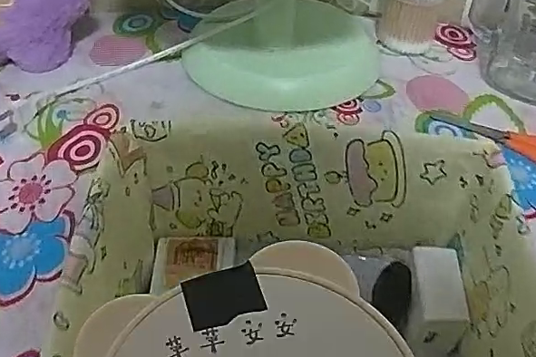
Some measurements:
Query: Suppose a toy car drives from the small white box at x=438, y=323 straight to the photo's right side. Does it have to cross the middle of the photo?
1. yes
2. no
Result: 2
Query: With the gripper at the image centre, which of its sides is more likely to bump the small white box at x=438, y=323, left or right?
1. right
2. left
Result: 1
